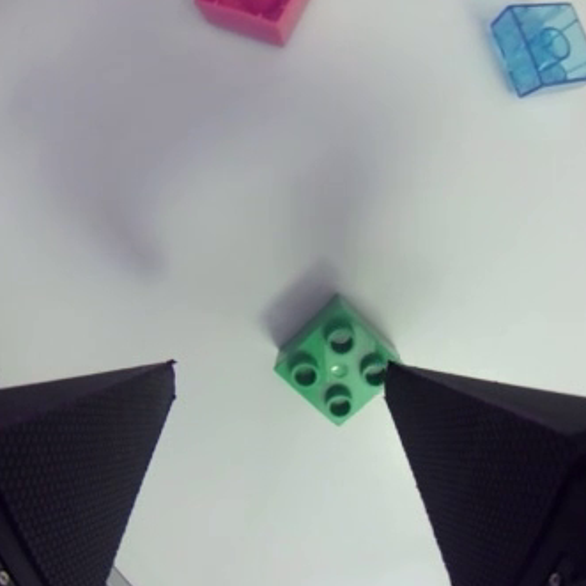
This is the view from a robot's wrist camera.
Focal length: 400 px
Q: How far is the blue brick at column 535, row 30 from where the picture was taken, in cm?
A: ~10.2 centimeters
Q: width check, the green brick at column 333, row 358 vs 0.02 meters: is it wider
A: yes
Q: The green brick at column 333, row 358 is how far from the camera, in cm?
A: ~12.3 centimeters
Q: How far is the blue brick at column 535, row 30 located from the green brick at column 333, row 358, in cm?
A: ~13.4 centimeters
